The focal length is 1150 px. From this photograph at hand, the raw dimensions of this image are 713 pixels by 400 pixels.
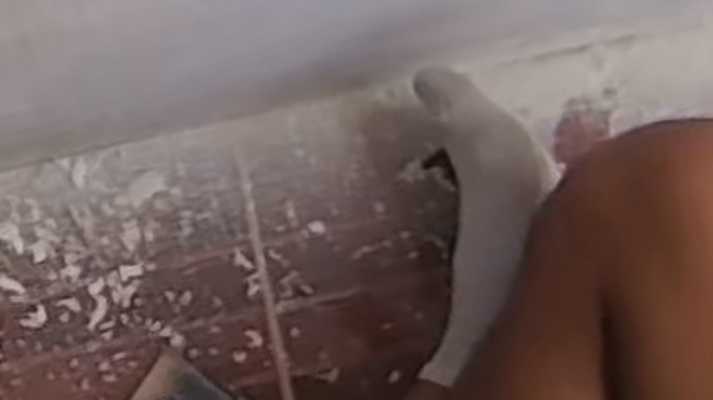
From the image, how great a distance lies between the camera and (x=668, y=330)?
0.490 metres

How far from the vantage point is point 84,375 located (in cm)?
68.0

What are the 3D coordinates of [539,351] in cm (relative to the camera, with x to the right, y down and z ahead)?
(8.4, 7.0, 52.5)

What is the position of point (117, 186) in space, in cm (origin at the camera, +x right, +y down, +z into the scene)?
(-14.6, -0.8, 71.2)

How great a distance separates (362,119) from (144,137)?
0.136m

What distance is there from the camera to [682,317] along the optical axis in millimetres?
486

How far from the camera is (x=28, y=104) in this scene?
61.9 centimetres

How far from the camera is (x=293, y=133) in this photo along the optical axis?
0.715 m

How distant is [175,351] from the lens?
68.1cm

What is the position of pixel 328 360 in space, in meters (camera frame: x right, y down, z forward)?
(-0.016, 0.095, 0.674)

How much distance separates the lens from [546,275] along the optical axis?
523 mm

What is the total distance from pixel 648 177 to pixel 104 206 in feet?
1.145

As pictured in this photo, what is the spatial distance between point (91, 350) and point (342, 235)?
16.4cm

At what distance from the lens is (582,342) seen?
513 millimetres

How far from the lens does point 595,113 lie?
70.4cm
